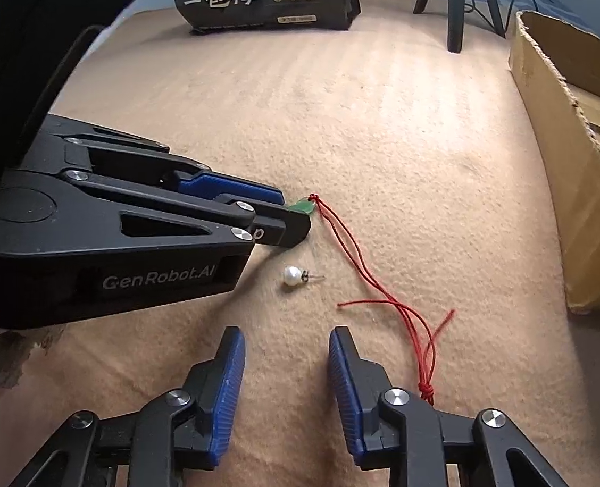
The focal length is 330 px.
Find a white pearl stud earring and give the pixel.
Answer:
[293,277]

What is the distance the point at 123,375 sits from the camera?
0.131 metres

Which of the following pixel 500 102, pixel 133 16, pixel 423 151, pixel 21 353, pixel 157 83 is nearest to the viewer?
pixel 21 353

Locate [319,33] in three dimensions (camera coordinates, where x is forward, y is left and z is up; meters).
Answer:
(0.305, -0.024, 0.229)

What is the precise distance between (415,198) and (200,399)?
0.138m

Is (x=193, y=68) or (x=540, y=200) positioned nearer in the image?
(x=540, y=200)

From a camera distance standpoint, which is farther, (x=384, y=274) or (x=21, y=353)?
(x=384, y=274)

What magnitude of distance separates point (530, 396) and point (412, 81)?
23.0 cm

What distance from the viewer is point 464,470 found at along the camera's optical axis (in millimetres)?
61

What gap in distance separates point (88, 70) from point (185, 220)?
1.675 ft

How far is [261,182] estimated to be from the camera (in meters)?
0.184

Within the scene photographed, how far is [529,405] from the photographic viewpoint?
9.8 centimetres

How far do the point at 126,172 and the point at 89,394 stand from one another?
0.363 ft

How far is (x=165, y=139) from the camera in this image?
0.226m

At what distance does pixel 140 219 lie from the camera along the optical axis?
7.6cm

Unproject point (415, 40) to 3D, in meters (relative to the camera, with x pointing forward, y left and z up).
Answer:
(0.277, -0.121, 0.210)

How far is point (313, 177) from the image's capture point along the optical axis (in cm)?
18.0

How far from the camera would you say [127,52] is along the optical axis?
15.45 inches
